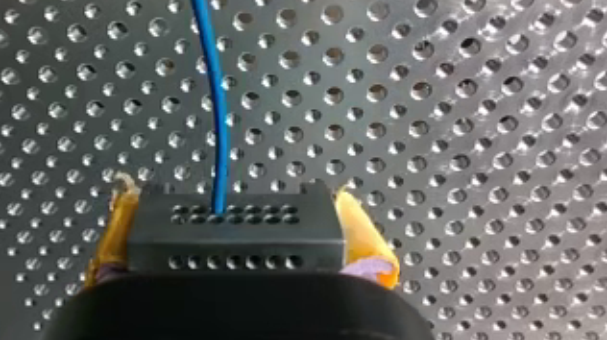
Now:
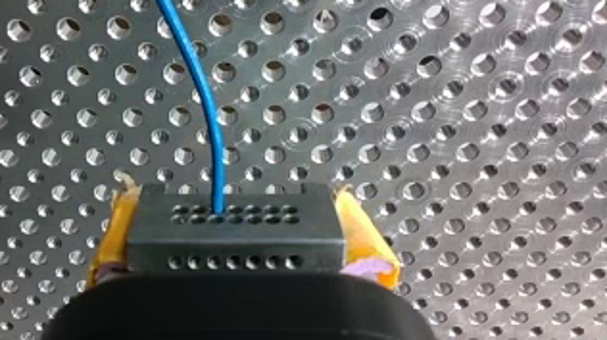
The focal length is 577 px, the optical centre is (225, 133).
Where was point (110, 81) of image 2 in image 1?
[361, 171]
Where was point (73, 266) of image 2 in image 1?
hidden
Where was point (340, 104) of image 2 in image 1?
[556, 186]
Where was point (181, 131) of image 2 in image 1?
[414, 209]
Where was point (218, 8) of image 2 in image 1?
[461, 114]
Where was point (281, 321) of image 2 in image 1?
on the gripper
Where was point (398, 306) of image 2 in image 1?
on the gripper
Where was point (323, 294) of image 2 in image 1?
on the gripper
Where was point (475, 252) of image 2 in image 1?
out of view
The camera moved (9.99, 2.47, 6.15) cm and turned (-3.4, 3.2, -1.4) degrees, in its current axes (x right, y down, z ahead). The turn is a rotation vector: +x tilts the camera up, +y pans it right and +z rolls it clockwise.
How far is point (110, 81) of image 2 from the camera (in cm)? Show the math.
In image 1: (361, 171)
Lens distortion: small
Without the rotation = (361, 171) rotated by (3.4, -3.2, 1.4) degrees = (327, 139)
Shift in x = 327 - 110 = 217 px
Pixels from centre = 327 - 225 = 102 px
Depth = (focal length · move right - pixels from centre · move ahead) / shift = (577 · 9.99 - 102 · 6.15) / 217 = (5764.23 - 627.3) / 217 = 5136.93 / 217 = 23.7 cm
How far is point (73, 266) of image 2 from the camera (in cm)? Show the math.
In image 1: hidden, so can't triangulate
Depth by eye ≈ 29.5 cm
